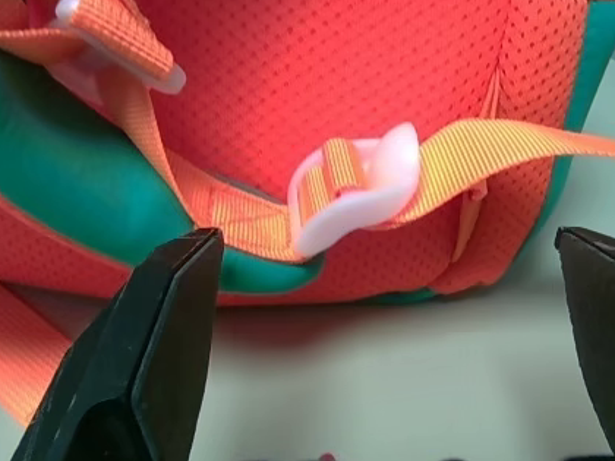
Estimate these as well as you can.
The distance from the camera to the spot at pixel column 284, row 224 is 0.167 meters.
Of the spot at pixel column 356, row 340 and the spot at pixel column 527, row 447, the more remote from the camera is the spot at pixel column 356, row 340.
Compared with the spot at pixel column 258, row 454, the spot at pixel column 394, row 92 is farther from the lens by 0.023 meters.
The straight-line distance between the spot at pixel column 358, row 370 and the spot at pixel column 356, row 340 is 0.012 meters.
